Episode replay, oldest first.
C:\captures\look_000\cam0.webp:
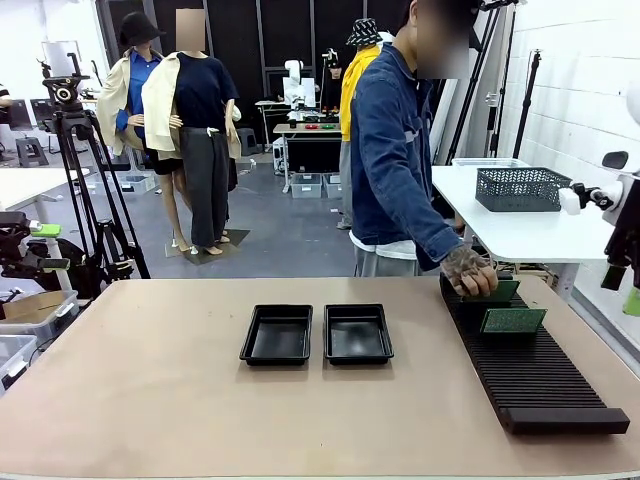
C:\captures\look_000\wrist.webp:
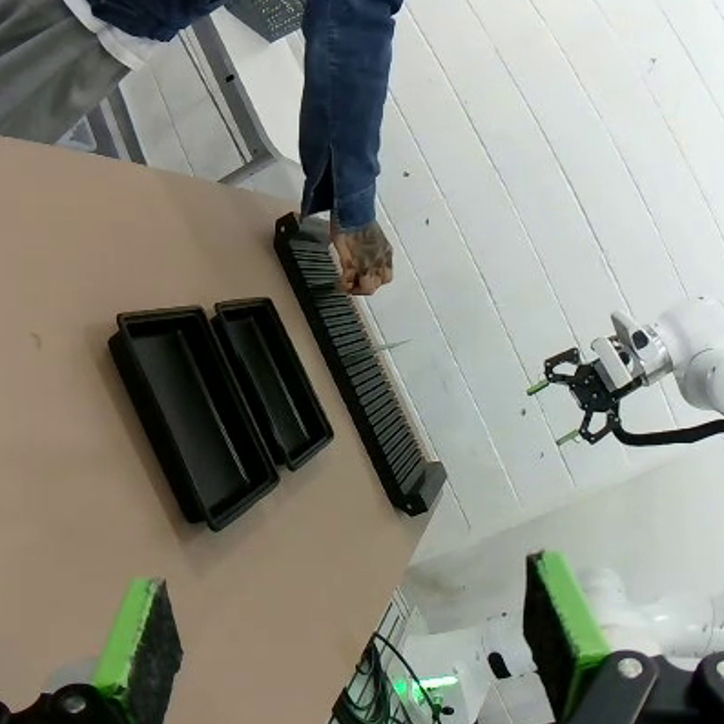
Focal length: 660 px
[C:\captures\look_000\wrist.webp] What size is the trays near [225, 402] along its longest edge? 19.2 cm
